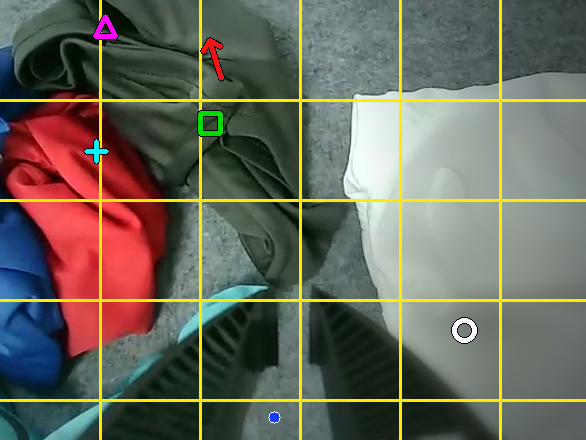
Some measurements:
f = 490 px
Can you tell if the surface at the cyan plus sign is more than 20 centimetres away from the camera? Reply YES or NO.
YES
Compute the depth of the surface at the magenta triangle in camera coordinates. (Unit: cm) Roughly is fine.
Estimated at 25 centimetres.
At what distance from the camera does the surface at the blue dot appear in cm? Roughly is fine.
Somewhere near 26 centimetres.
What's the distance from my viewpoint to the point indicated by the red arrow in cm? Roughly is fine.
Looks like 27 centimetres.
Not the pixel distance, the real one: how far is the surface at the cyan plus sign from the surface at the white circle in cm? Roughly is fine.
Around 22 centimetres.
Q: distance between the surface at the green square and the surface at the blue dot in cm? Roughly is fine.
Estimated: 15 centimetres.
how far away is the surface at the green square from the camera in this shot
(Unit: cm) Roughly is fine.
Around 25 centimetres.
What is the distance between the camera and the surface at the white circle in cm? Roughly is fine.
Roughly 26 centimetres from the viewpoint.
